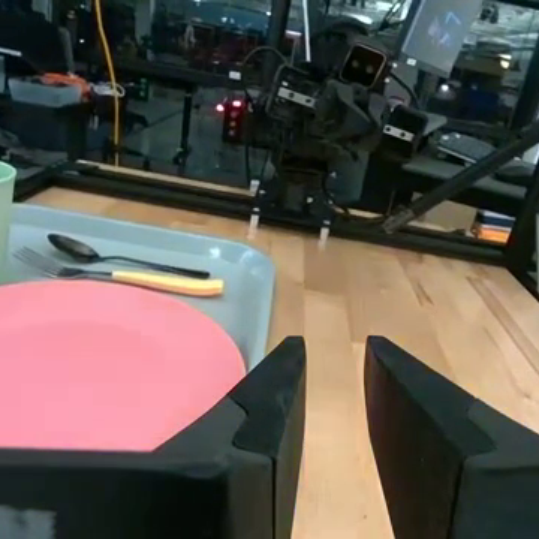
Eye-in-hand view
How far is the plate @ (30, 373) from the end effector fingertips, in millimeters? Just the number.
302
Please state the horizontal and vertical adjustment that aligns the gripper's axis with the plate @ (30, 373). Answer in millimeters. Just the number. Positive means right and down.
[-192, 125]
